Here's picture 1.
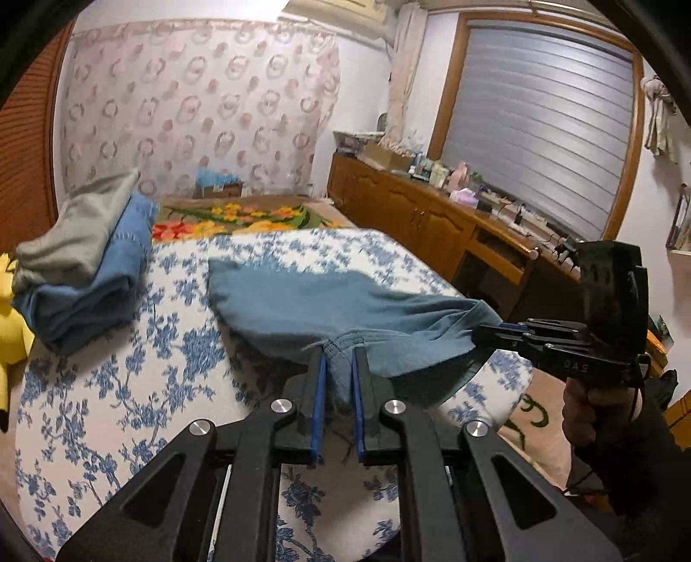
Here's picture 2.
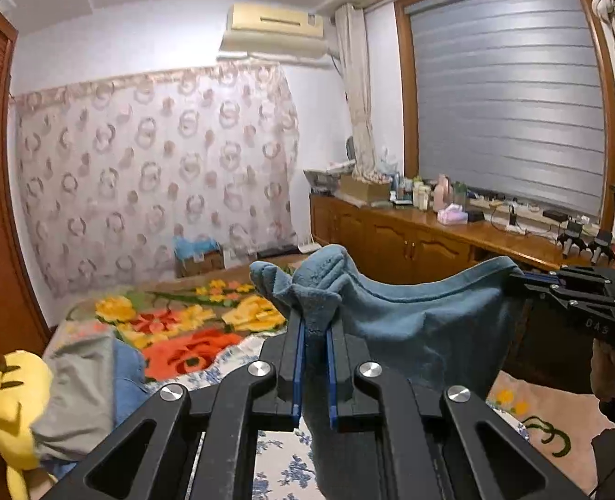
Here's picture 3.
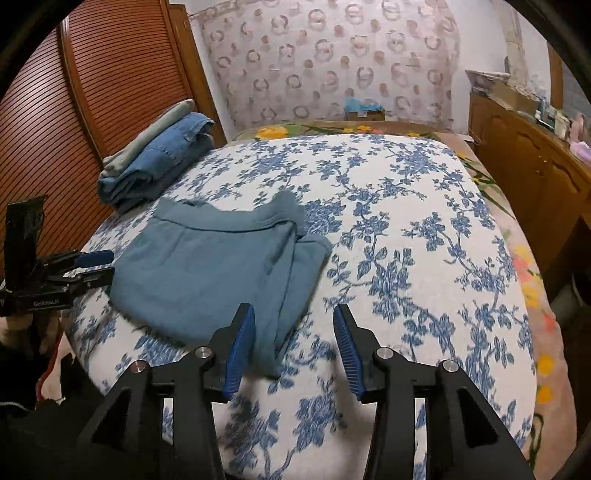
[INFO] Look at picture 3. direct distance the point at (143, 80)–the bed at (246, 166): 1.0 m
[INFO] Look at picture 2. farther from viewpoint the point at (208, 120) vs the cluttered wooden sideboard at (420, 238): The point at (208, 120)
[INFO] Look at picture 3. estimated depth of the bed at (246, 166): 0.4 m
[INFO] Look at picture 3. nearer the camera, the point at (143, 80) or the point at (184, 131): The point at (184, 131)
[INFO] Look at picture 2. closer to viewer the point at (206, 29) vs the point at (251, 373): The point at (251, 373)
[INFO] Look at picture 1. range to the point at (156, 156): 1.4 m
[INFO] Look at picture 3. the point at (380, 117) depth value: 1.5 m
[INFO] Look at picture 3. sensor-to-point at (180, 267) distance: 0.2 m
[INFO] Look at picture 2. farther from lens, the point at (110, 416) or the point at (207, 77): The point at (207, 77)
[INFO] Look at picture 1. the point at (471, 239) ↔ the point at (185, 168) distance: 1.9 m
